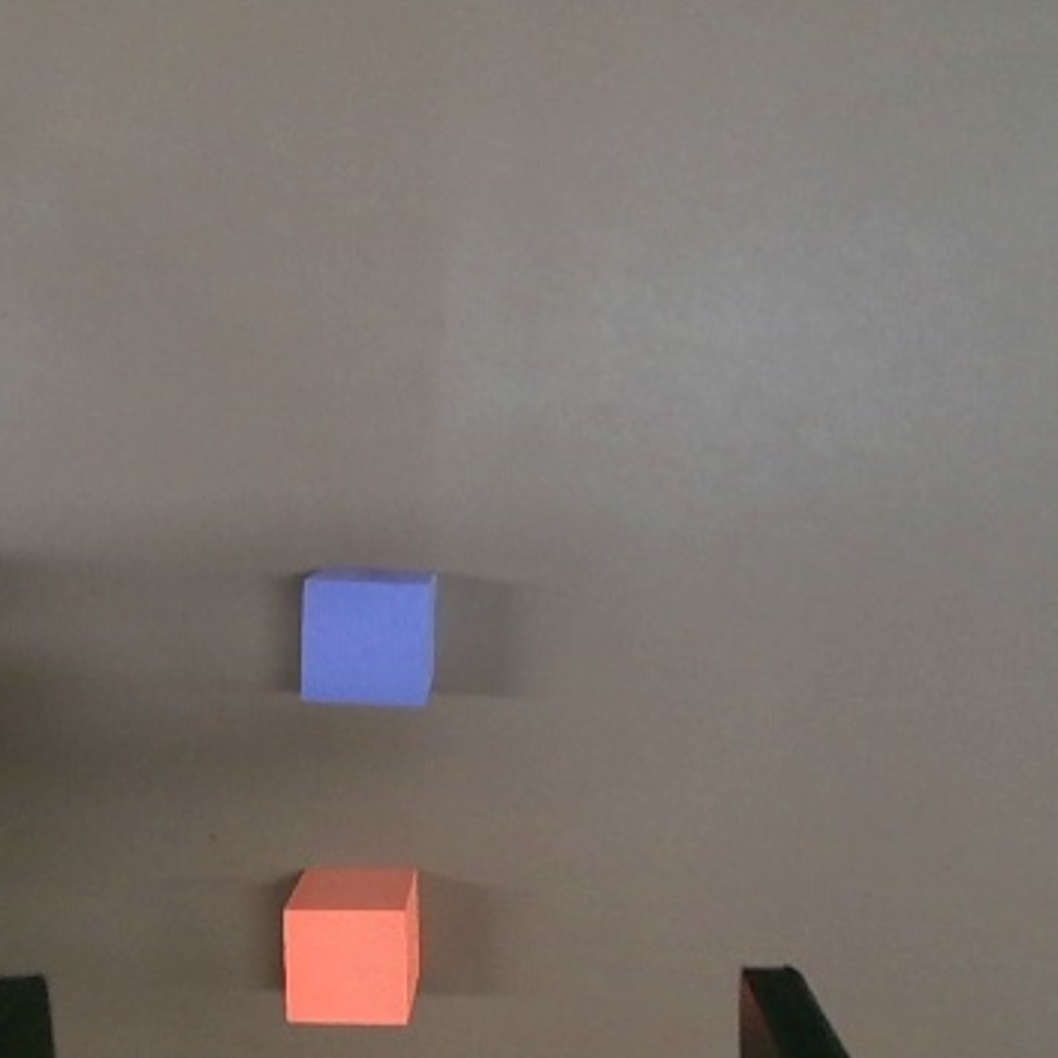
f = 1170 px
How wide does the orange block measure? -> To grasp the orange block, the gripper must open about 7.2 centimeters.
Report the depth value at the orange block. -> Measured from the camera, the orange block is 58.2 centimeters away.
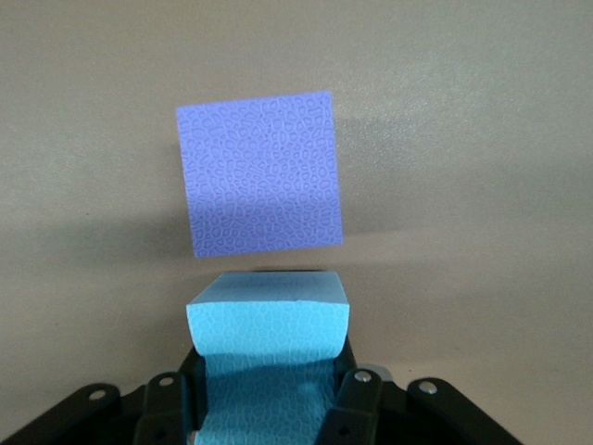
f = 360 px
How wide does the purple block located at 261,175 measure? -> To grasp the purple block located at 261,175, the gripper must open about 5.6 centimeters.
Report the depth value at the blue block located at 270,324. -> Measured from the camera, the blue block located at 270,324 is 13.4 centimeters away.
